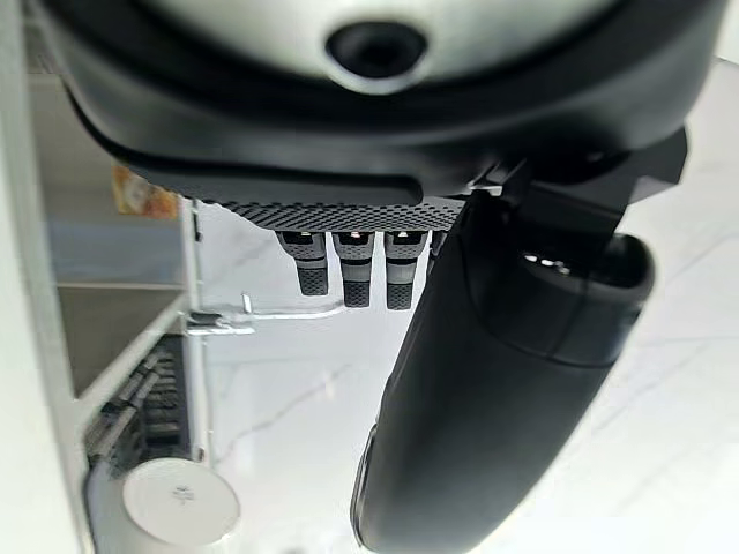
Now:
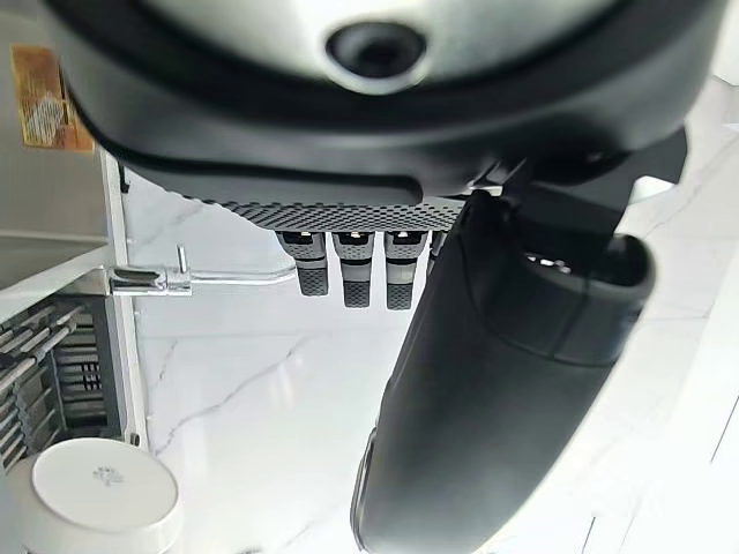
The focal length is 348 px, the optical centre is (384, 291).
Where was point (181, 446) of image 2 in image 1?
[240, 456]
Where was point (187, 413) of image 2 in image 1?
[245, 428]
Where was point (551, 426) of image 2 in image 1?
on the gripper
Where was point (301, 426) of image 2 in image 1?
[344, 443]
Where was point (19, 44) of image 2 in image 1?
hidden
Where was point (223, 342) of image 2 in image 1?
[276, 366]
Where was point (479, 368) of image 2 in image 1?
on the gripper
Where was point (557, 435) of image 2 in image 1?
on the gripper
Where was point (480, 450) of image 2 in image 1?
moved
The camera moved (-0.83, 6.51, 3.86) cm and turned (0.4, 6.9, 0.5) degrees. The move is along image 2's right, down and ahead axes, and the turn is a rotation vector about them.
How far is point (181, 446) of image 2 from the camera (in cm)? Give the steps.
Same point in image 1: (240, 456)
Lens distortion: small
Without the rotation = (240, 456) rotated by (-0.4, -6.9, -0.5) degrees = (189, 471)
Parallax in y = 471 - 446 = 25 px
Pixels from centre = 471 - 291 = 180 px
Depth = (focal length · move down - pixels from centre · move ahead) / parallax = (348 · 6.51 - 180 · 3.86) / 25 = (2265.48 - 694.8) / 25 = 1570.68 / 25 = 62.8 cm
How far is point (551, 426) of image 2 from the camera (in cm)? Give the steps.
Same point in image 1: it moves with the camera, so can't triangulate
Estimated depth ≈ 7.0 cm
